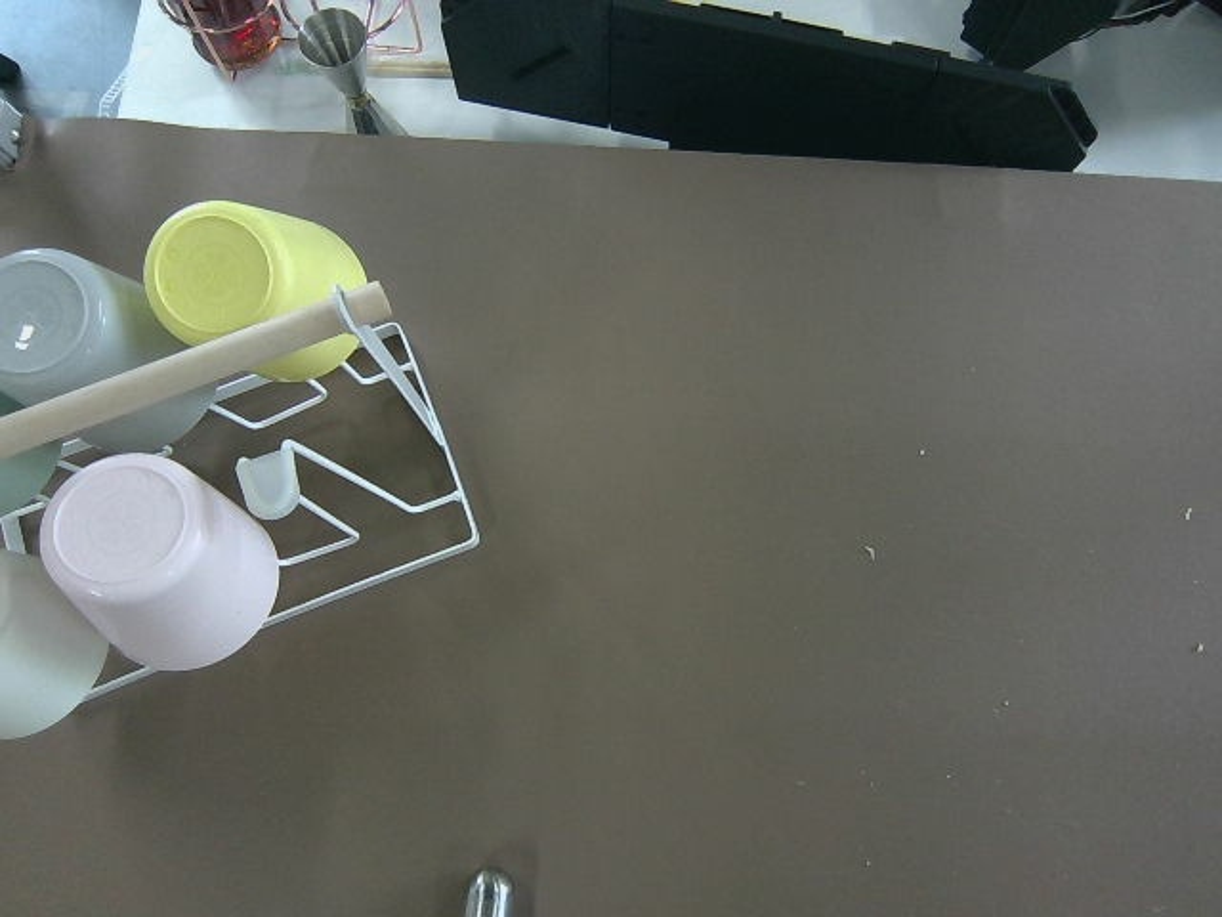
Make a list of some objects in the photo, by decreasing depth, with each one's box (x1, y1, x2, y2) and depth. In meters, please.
metal jigger: [298, 8, 407, 136]; 0.540 m
black plastic part: [443, 0, 1096, 170]; 0.536 m
white cup: [0, 550, 109, 739]; 0.352 m
yellow cup: [143, 201, 367, 380]; 0.336 m
white cup: [0, 248, 216, 453]; 0.328 m
white wire cup rack: [0, 283, 479, 629]; 0.319 m
white cup: [40, 455, 279, 671]; 0.315 m

